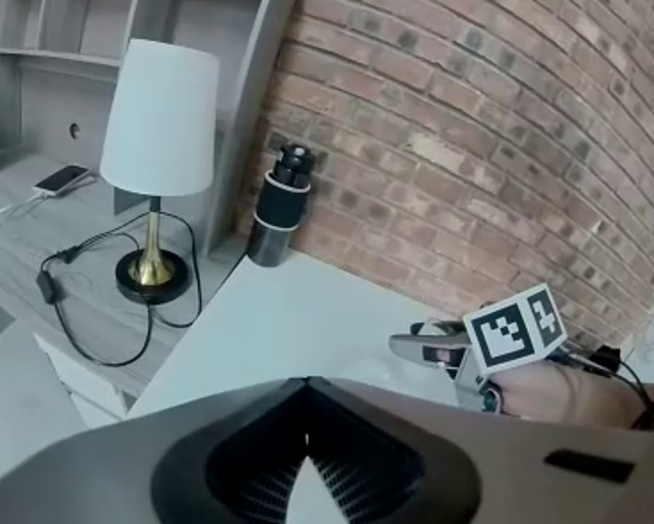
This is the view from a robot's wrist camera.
the spot at pixel x=86, y=72 distance from lens (millimeters):
442
the spot at pixel x=282, y=73 depth from viewpoint (millimeters):
468
the spot at pixel x=442, y=245 vs the spot at pixel x=157, y=362 nearer:
spot at pixel x=157, y=362
closer: the spot at pixel x=332, y=90 or the spot at pixel x=323, y=184:
spot at pixel x=332, y=90
range the spot at pixel x=157, y=362 to the spot at pixel x=86, y=72 (millimeters):
748
range to the spot at pixel x=403, y=330 (millimeters):
582
